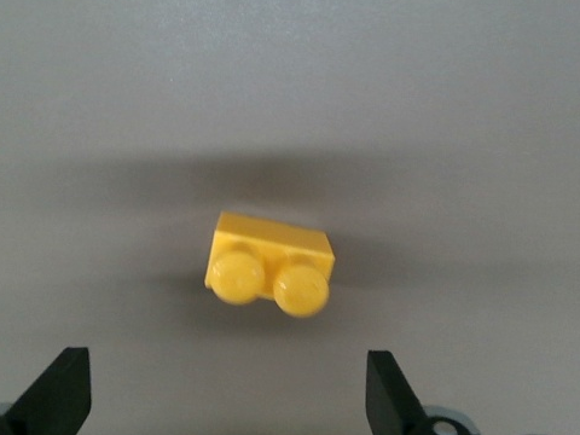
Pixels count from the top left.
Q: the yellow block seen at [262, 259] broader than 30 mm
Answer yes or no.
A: Yes
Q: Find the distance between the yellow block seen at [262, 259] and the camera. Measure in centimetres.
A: About 23.5 cm
